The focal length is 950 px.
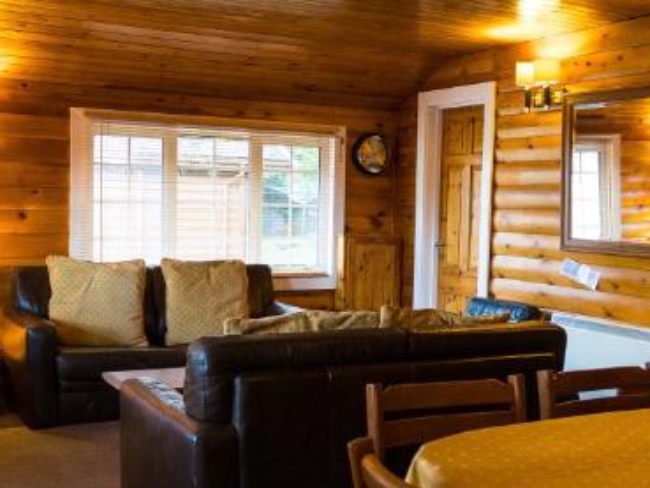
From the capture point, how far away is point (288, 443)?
3.18 m

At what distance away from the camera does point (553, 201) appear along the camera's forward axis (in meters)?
5.83

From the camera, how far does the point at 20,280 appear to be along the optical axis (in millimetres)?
6280

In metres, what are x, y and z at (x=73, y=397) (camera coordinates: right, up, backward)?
(-1.45, -0.90, -5.72)

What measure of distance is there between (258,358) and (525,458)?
1.23 metres

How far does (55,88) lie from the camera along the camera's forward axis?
6821 mm

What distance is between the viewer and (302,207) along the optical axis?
7.70 meters

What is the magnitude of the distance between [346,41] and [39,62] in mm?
2032

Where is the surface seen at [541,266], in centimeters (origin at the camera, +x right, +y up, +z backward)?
(139, -15, -594)

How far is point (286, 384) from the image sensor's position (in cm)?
316

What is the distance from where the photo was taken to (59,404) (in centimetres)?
569

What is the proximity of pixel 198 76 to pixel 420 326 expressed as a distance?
12.5 feet

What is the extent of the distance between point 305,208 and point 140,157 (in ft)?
4.50

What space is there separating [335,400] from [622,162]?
2811 millimetres

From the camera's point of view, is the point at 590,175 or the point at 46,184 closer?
the point at 590,175

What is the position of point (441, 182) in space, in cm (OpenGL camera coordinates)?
(90, 47, -721)

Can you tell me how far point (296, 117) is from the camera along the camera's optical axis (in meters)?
7.54

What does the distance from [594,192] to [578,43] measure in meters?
0.94

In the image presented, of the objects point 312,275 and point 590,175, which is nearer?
point 590,175

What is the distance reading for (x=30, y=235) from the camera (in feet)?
22.4
